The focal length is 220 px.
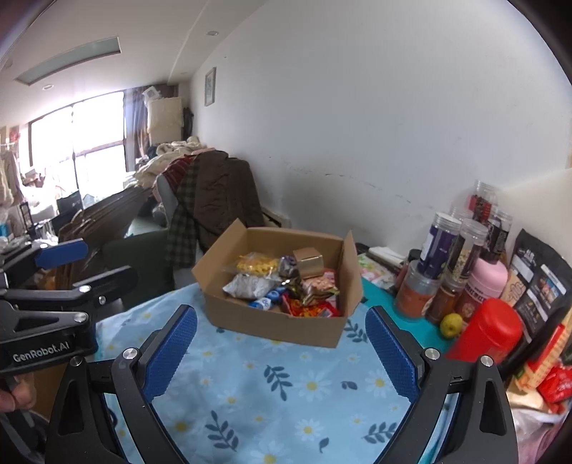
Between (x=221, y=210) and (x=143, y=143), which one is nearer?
(x=221, y=210)

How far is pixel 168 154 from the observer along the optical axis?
1.776m

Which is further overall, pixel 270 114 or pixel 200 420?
pixel 270 114

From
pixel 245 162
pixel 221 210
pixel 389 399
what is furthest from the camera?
pixel 245 162

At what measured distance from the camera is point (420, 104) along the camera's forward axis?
41.9cm

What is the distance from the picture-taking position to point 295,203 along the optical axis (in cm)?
102.0

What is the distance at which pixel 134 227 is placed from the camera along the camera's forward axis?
1447mm

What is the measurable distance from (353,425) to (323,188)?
78.6 centimetres

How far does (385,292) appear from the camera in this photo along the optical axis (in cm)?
48.5

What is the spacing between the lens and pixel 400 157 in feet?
1.745

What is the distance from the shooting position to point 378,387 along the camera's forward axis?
0.268 metres

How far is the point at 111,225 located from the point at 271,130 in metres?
0.926

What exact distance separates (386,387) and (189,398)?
0.991 ft

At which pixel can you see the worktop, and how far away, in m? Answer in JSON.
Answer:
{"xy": [286, 385], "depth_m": 0.282}

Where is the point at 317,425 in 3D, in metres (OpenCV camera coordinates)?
(0.048, 0.247, 0.221)

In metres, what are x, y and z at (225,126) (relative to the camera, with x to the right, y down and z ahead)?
(-0.445, -0.931, 1.520)

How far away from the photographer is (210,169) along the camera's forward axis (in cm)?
88.3

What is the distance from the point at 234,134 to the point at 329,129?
3.070 feet
